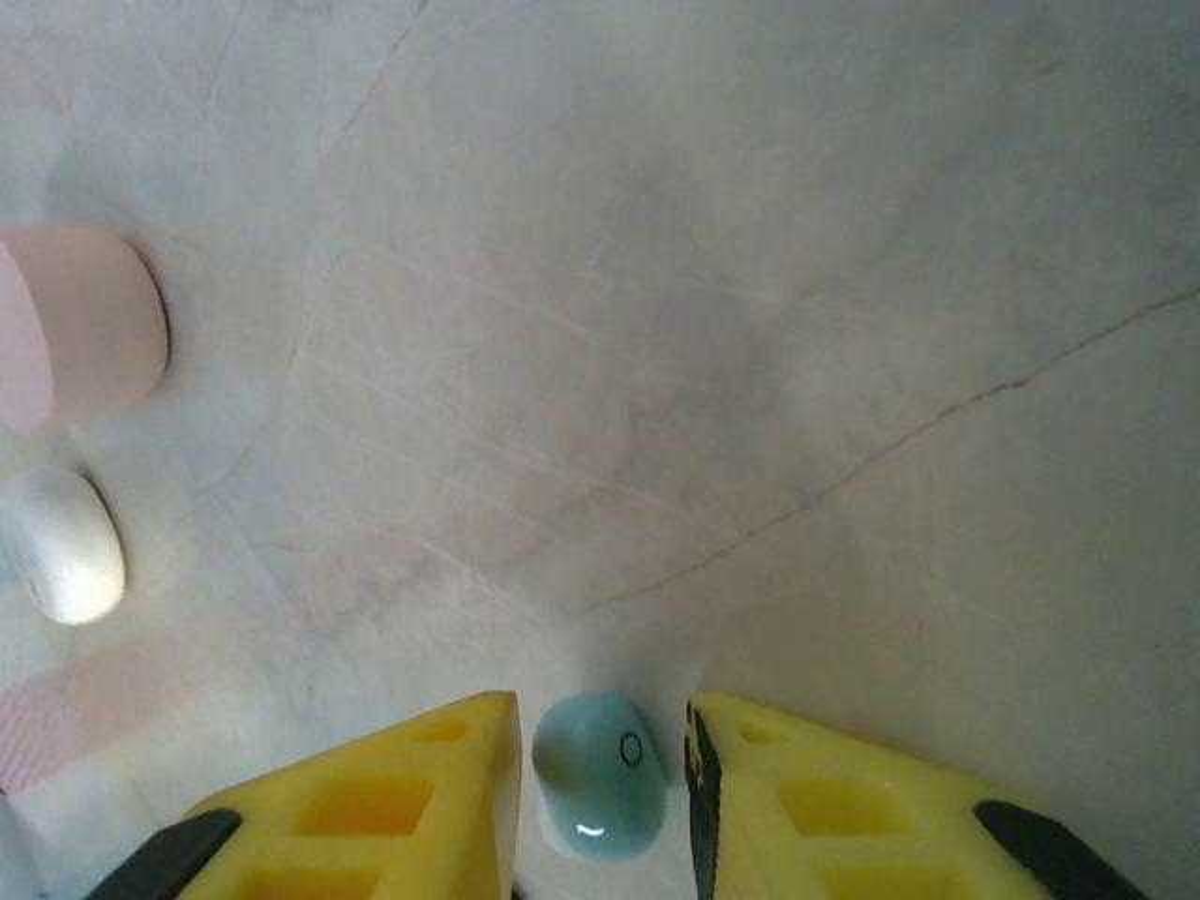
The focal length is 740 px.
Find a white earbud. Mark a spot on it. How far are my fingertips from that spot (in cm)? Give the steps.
Where the fingertips would meet: pixel (602, 730), depth ≈ 9.3 cm
White earbud: pixel (66, 544), depth ≈ 20.6 cm
Forward = object depth - fingertip depth = 20.6 - 9.3 = 11.3 cm
Right of the fingertips ≈ -14.9 cm
Down from the fingertips ≈ -0.9 cm
Straight-line distance = √(forward² + right² + down²) = √(11.3² + (-14.9)² + (-0.9)²) = 18.7 cm
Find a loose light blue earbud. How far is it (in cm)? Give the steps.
Pixel: (600, 773)
Edge pixels: (536, 784), (664, 768)
Span in pixels = √((664 - 536)² + (784 - 768)²) = 129 px
Actual span ≈ 1.7 cm
Distance = focal length × actual span / span in pixels = 740 × 1.7 / 129 = 9.8 cm
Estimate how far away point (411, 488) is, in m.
0.119
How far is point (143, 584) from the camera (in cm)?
21.9
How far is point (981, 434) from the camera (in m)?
0.063
